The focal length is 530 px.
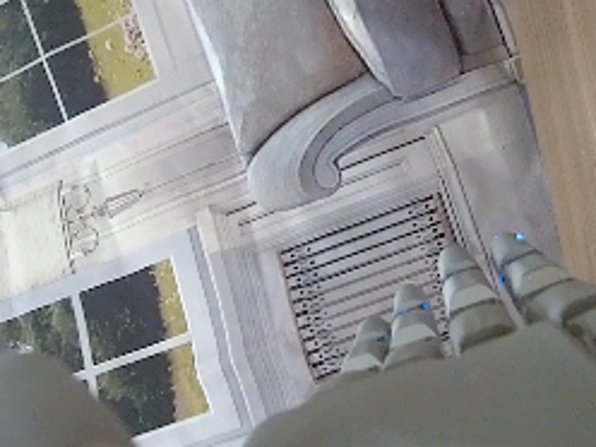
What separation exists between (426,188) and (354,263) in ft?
0.346

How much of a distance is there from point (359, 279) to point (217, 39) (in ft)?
0.977

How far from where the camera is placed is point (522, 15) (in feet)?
1.656

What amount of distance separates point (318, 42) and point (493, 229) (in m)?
0.264

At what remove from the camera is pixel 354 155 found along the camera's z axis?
22.90 inches

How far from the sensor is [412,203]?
0.563 metres

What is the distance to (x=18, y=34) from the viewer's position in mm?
668

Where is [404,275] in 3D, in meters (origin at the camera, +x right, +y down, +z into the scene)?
(0.113, 0.050, 0.556)

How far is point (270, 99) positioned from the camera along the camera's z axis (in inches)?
23.84

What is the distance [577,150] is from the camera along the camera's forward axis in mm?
424

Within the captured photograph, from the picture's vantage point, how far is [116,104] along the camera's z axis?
64.9 centimetres

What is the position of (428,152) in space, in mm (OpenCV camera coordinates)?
(141, -69, 564)

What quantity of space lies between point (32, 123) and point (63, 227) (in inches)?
4.99

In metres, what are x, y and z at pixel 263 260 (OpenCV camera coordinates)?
(-0.037, 0.038, 0.592)

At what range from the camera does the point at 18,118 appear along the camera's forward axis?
2.223 ft

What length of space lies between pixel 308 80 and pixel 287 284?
20.9 cm

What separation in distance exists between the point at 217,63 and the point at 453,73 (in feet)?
0.866

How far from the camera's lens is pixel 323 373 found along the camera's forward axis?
562 millimetres
